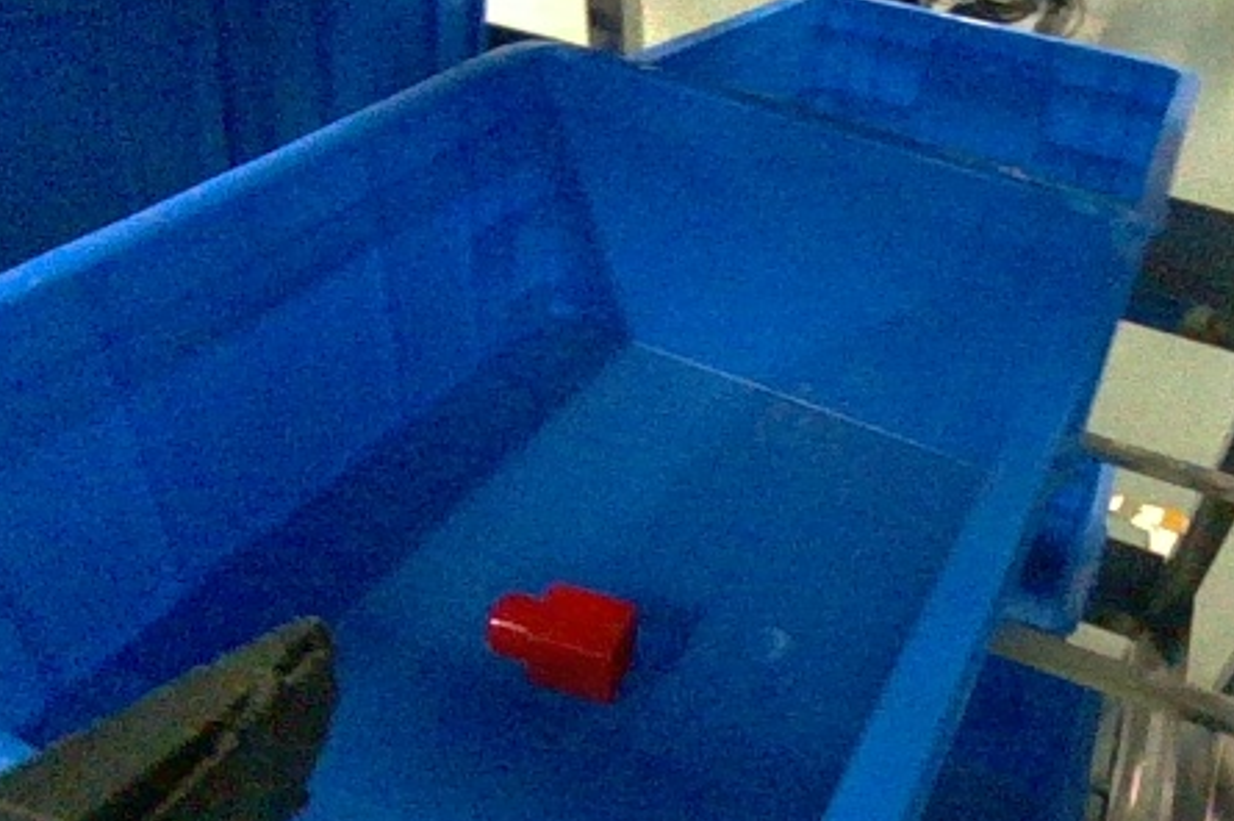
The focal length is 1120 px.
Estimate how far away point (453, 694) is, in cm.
45.1
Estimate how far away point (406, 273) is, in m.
0.539
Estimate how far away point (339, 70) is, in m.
0.789
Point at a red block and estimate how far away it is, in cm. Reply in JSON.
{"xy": [564, 636], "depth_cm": 45.0}
